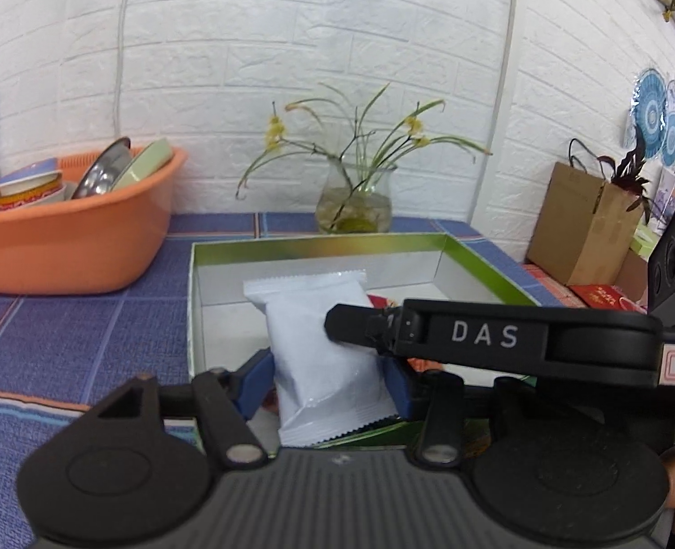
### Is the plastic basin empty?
No, it has bowls and other dishes in it.

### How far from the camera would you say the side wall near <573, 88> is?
The estimated depth of the side wall near <573, 88> from the camera is 52.8 cm.

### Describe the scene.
A black gripper with blue fingertips is at a white packet in an open box on a blue checked tablecloth. An orange basin of dishes is on the left, and a glass vase with a plant stands behind the box. A brown paper bag is on the right, and the walls have a white brick pattern.

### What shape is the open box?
The open box is rectangular.

